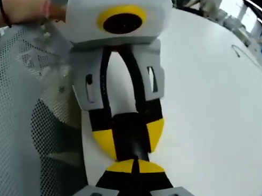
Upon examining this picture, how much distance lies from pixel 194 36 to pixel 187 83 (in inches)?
10.48

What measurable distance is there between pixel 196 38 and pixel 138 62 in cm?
35.6

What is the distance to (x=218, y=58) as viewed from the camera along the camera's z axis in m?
0.27

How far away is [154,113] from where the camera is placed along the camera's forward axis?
11.2 cm

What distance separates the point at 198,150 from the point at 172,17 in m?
0.54

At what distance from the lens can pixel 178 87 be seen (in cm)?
19.3

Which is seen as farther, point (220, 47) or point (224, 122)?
point (220, 47)

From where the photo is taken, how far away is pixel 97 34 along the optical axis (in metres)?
0.07

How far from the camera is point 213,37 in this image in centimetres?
36.8

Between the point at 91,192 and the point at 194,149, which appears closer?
the point at 91,192

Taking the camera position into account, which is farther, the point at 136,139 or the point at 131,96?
the point at 131,96

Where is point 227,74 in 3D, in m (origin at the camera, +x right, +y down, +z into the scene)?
(0.283, -0.076, 0.237)

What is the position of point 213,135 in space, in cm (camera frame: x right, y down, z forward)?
(14.6, 6.3, 15.1)

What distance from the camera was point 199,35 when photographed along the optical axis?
33.5cm

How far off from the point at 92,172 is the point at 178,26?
49.7 centimetres

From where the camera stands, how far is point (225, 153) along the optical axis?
133 millimetres

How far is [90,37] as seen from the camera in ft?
0.22
